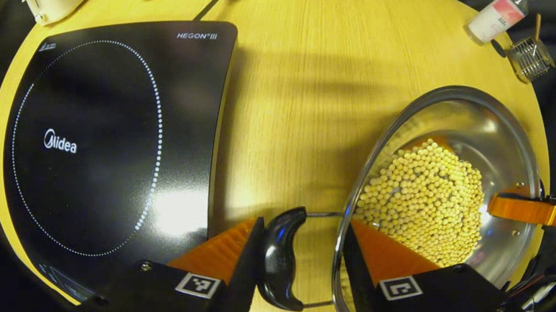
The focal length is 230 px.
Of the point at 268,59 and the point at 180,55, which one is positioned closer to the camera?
the point at 180,55

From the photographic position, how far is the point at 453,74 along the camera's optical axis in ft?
0.714

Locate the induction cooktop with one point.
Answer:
(112,137)

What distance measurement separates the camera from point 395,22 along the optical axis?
22.4 cm

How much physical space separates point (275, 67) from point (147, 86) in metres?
0.118

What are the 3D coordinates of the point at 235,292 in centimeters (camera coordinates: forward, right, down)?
(7.9, -1.9, 6.5)

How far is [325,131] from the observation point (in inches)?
7.72

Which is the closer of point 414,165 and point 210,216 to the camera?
point 210,216

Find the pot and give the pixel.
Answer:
(442, 202)

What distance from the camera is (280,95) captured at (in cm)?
19.8

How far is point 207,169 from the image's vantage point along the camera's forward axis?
141 mm

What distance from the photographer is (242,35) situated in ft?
0.675

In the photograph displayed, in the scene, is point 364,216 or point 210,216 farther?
point 364,216

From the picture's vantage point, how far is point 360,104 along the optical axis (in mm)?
202

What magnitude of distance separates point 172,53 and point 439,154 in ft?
0.855

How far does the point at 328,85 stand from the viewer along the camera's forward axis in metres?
0.203

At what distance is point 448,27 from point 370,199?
0.336m

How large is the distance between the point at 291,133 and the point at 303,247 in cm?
11.1

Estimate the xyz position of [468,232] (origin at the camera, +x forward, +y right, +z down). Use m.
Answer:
(0.176, 0.201, 0.107)
